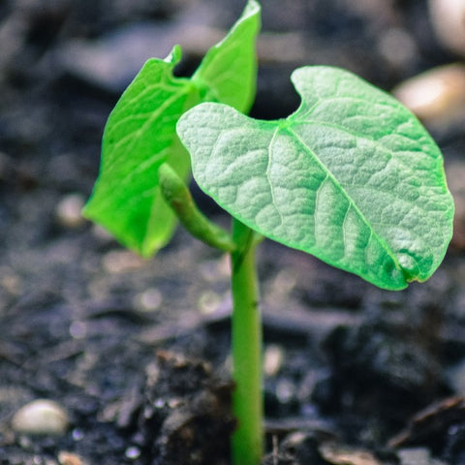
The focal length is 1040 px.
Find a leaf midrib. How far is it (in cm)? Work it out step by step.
Pixel: (345, 195)
Edges: (287, 125), (401, 270)
Size in the image = √((401 - 287)² + (270 - 125)²) = 184 px
Physical size ≈ 3.0 cm
Distance = focal length · physical size / size in the image = 1040 · 3.0 / 184 = 17.0 cm
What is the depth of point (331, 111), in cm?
18.8
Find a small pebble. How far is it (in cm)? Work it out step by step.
Pixel: (41, 418)
Edges: (12, 419), (69, 418)
Size in the image = √((69 - 12)² + (419 - 418)²) = 57 px
Physical size ≈ 1.3 cm
Distance = focal length · physical size / size in the image = 1040 · 1.3 / 57 = 23.7 cm
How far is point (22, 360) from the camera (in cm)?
25.9
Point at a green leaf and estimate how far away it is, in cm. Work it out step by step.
Pixel: (330, 177)
Edges: (183, 117), (450, 226)
Size in the image = √((450 - 183)² + (226 - 117)²) = 288 px
Physical size ≈ 4.9 cm
Distance = focal length · physical size / size in the image = 1040 · 4.9 / 288 = 17.7 cm
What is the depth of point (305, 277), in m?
0.309
